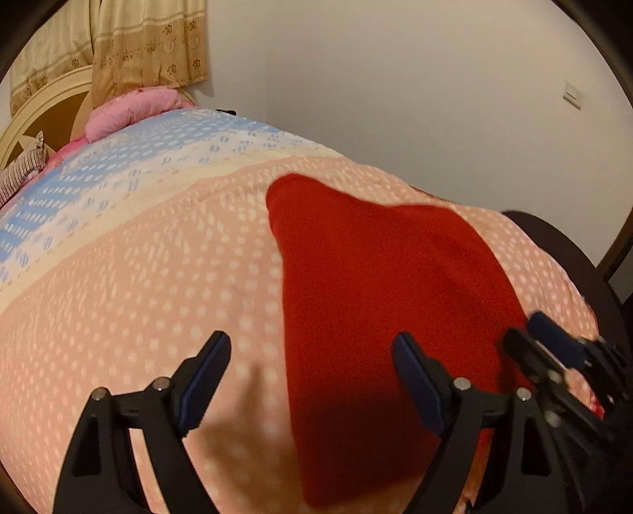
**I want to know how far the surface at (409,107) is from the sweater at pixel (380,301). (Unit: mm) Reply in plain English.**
The surface at (409,107) and the sweater at pixel (380,301) are 1220 millimeters apart.

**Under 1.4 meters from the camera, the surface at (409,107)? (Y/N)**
Y.

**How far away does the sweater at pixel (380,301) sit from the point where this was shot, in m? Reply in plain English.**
The sweater at pixel (380,301) has a depth from the camera of 0.145 meters.

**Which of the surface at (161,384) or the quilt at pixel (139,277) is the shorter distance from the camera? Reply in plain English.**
Weighing the surface at (161,384) against the quilt at pixel (139,277) for camera distance, the nearer is the surface at (161,384).

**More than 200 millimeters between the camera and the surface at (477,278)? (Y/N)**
N.

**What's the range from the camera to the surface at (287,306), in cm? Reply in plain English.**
The surface at (287,306) is at a depth of 15.7 centimeters.

